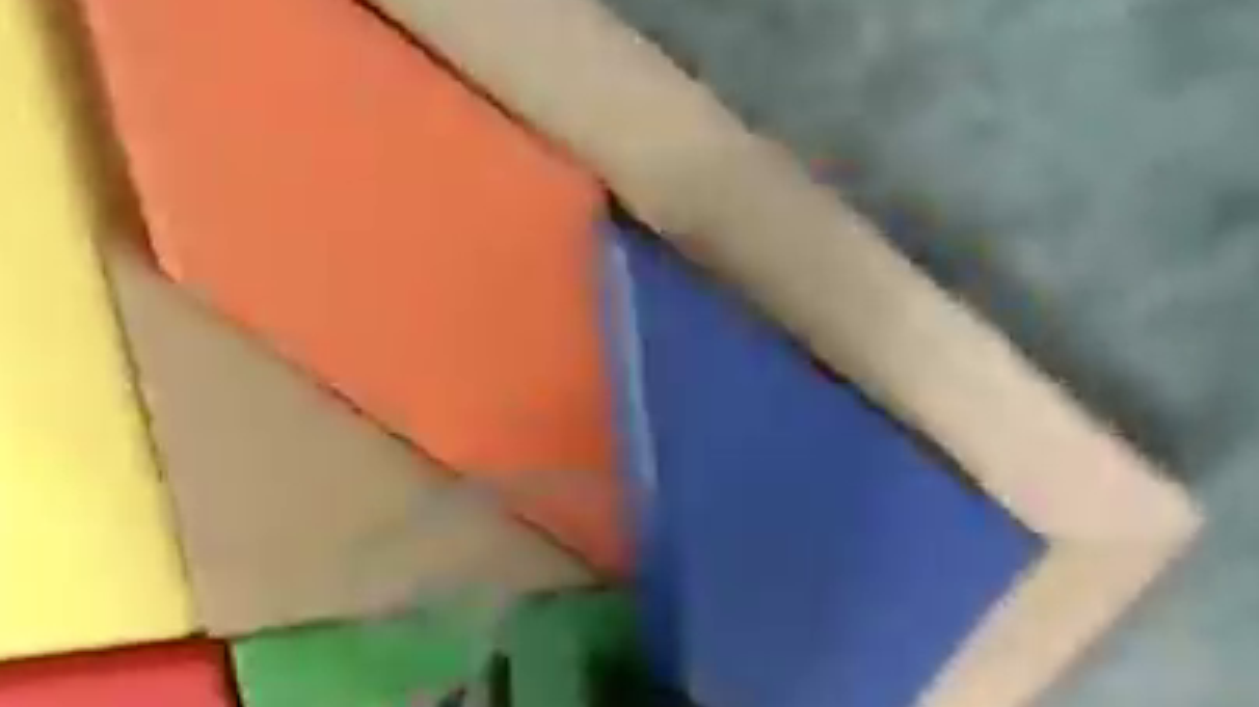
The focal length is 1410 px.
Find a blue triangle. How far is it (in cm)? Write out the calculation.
Position in the image: (824, 562)
Edges: (643, 622), (835, 376)
Size in pixels = √((835 − 643)² + (622 − 376)²) = 312 px
True size ≈ 2.6 cm
Depth = focal length × true size / size in pixels = 1410 × 2.6 / 312 = 11.8 cm
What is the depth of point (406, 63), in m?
0.099
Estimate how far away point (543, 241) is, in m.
0.105
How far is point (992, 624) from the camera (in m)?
0.119
